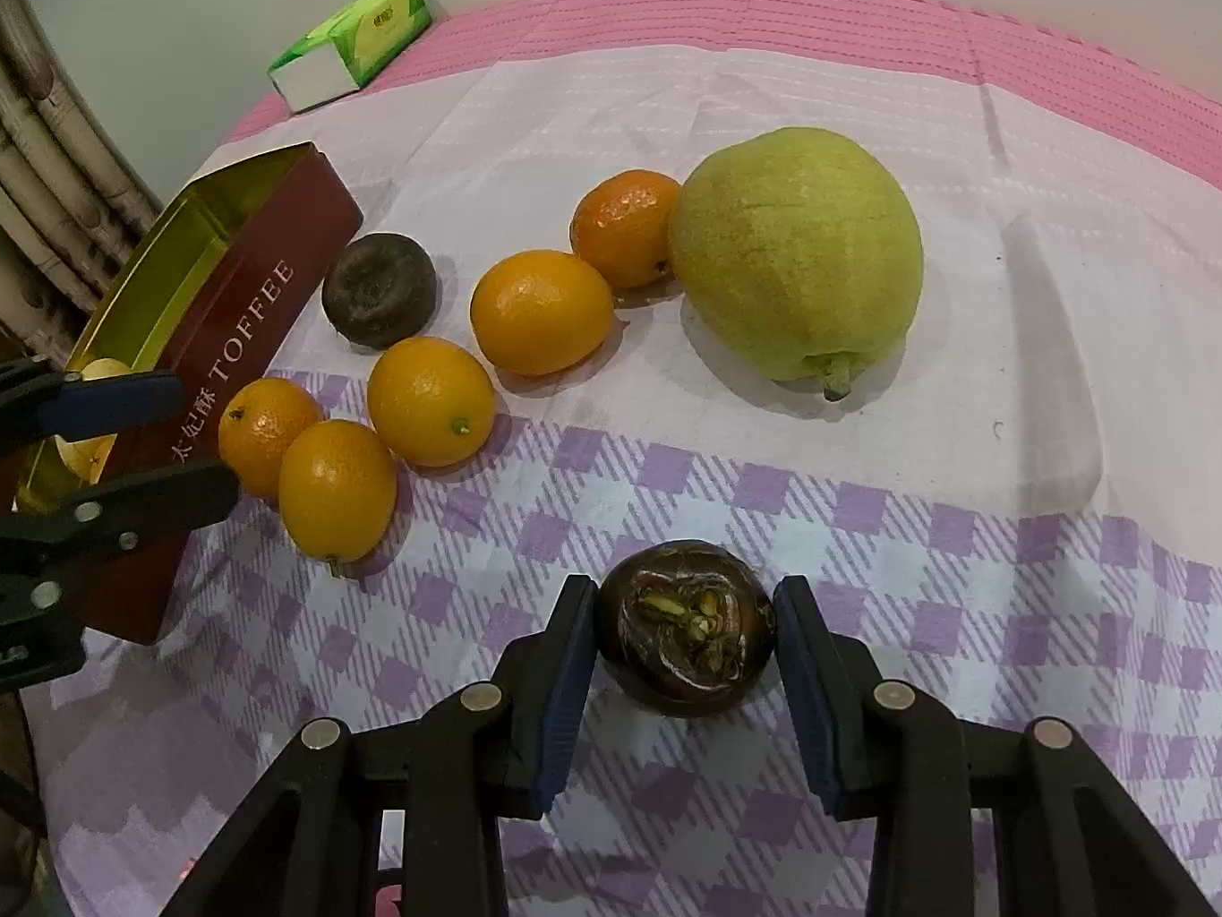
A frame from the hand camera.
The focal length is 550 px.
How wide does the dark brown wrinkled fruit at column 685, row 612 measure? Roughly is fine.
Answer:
Roughly 4 cm.
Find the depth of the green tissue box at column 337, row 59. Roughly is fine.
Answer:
29 cm or so.
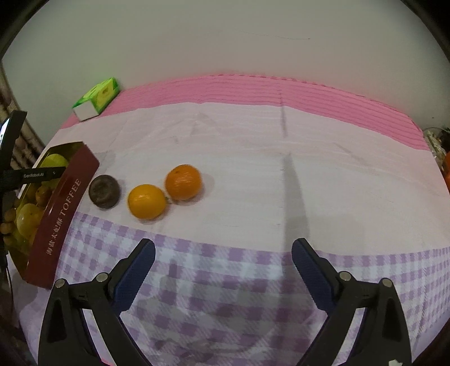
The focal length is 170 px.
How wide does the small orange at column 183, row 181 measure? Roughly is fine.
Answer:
Roughly 4 cm.
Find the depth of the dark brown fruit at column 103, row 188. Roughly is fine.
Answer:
17 cm or so.
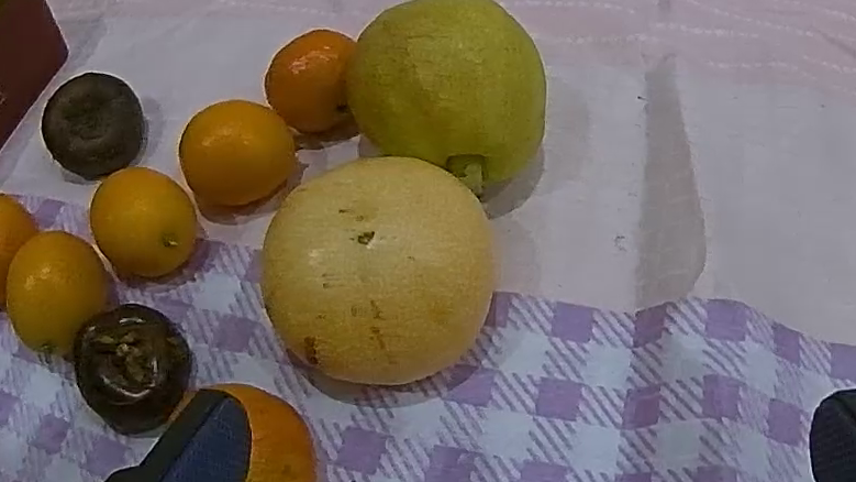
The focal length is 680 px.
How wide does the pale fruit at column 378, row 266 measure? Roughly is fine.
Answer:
Roughly 6 cm.
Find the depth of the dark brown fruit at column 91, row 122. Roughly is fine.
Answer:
22 cm or so.
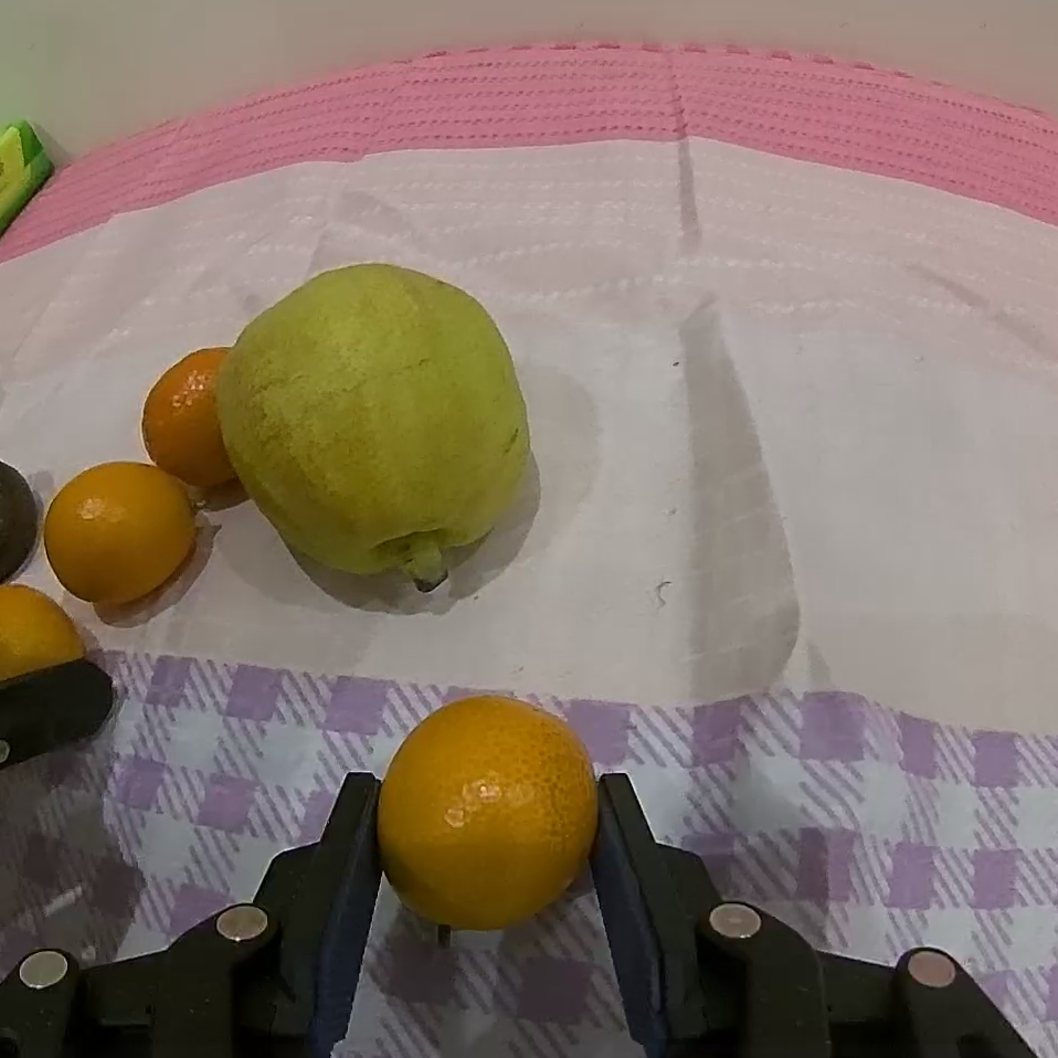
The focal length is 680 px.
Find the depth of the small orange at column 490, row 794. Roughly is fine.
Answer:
10 cm or so.
